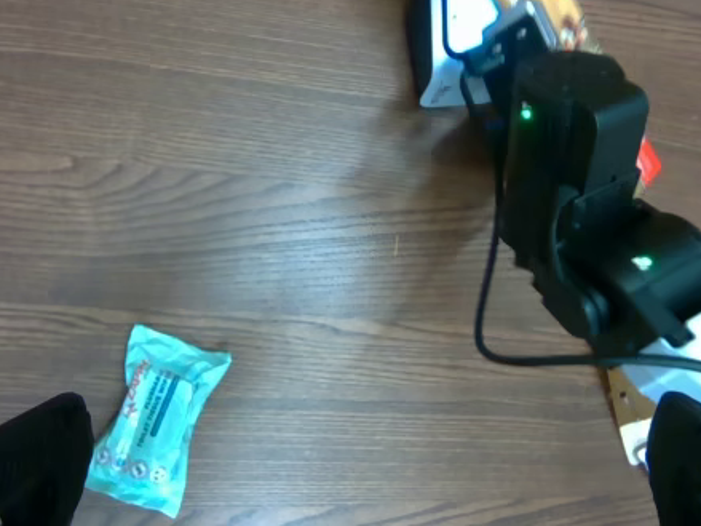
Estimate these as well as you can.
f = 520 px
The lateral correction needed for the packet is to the left.
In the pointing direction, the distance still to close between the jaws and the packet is 25.1 cm.
